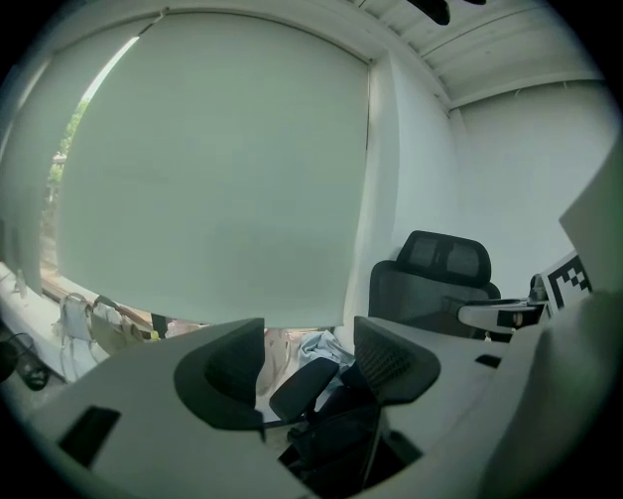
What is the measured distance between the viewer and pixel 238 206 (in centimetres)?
54.9

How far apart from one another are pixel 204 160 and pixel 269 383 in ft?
3.192

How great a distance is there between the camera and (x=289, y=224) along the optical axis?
63.7 cm

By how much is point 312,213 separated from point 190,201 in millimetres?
514

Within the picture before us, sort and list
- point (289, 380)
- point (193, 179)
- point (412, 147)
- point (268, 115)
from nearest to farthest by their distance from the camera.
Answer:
point (289, 380), point (193, 179), point (268, 115), point (412, 147)

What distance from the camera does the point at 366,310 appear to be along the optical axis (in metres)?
0.659

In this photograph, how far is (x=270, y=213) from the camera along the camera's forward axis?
601 mm

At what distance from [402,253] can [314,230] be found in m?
0.382

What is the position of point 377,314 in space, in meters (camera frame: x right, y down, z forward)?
(0.272, 0.271, 0.565)

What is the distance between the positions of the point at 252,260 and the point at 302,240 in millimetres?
229

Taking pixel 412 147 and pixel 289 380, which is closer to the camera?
pixel 289 380

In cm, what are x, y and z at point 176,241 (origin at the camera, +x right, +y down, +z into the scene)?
(-52.6, -2.9, 46.6)

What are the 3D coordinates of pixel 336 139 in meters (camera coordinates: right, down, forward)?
(0.136, -0.588, 0.688)

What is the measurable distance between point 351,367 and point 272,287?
1.587 ft

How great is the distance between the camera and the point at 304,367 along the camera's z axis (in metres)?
0.381

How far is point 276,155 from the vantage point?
1.904 feet

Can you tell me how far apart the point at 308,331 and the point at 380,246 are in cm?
63.9

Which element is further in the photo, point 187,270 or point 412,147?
point 412,147

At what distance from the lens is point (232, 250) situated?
55.7 centimetres

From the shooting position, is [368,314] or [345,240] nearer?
[368,314]

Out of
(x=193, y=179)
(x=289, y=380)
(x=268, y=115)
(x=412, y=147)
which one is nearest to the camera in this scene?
(x=289, y=380)

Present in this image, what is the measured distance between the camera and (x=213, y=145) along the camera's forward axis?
47.3 centimetres

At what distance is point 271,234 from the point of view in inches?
24.07
